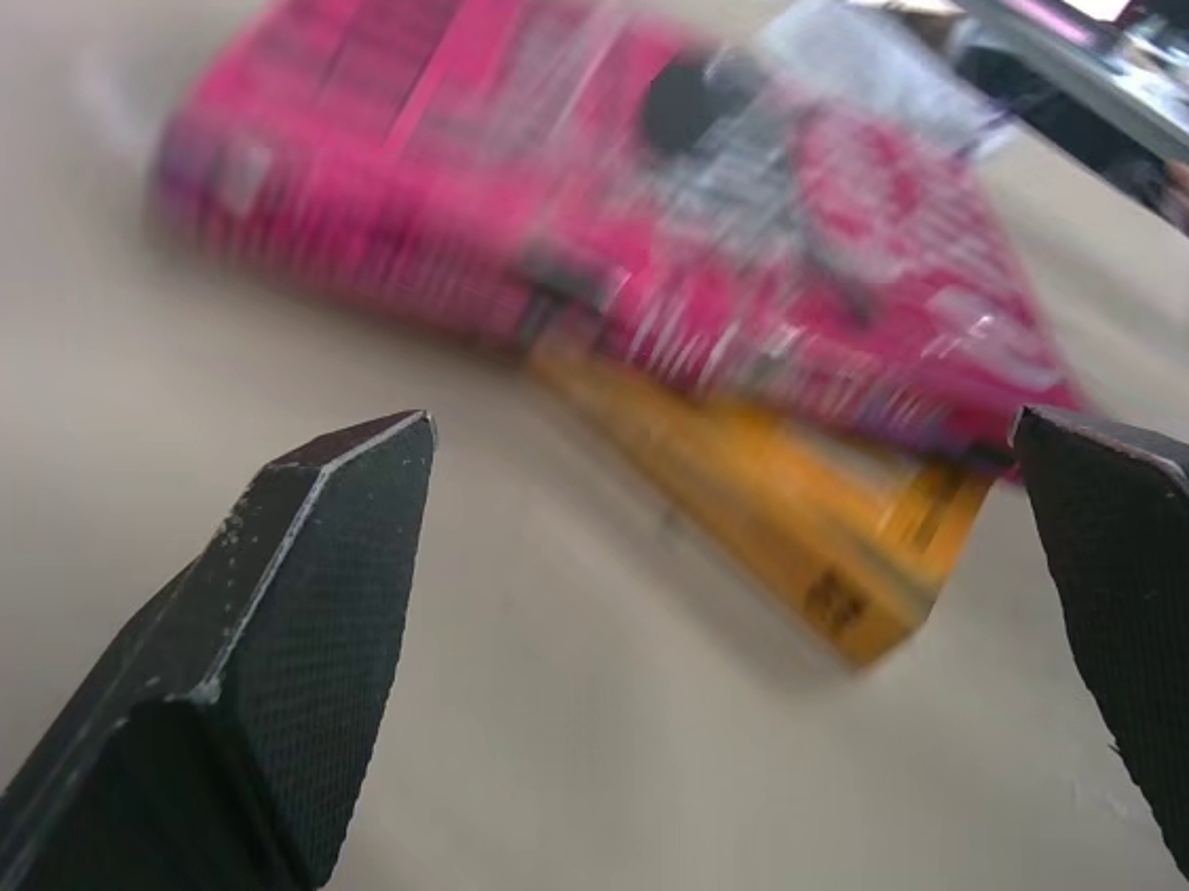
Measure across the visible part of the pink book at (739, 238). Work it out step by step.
Physical size ≈ 22.6 cm
Edges: (232, 43), (1062, 362)
Size in the image = √((1062 − 232)² + (362 − 43)²) = 889 px
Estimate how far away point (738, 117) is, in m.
0.26
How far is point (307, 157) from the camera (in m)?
0.17
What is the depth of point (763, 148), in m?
0.25
